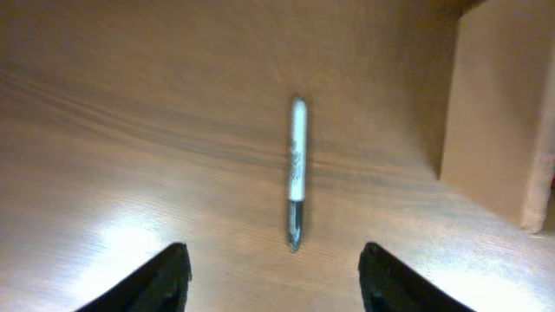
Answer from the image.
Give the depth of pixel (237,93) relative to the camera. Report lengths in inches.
~10.0 in

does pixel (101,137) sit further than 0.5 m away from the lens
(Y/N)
N

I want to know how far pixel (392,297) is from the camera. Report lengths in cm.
~7.2 cm

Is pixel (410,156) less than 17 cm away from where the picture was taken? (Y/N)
N

